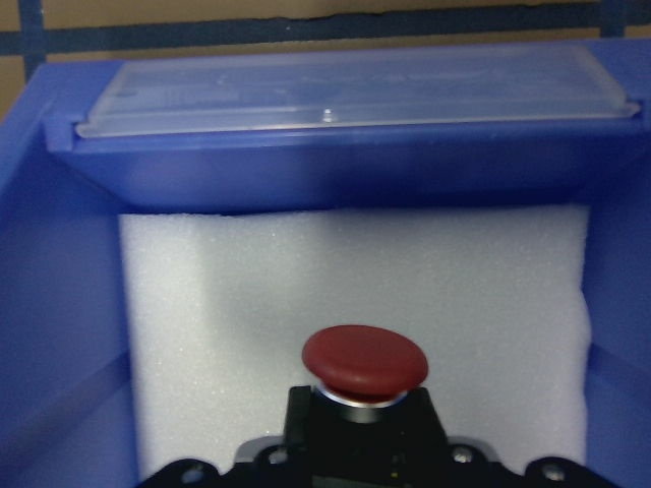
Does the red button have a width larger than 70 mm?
Nope

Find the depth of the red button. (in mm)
140 mm

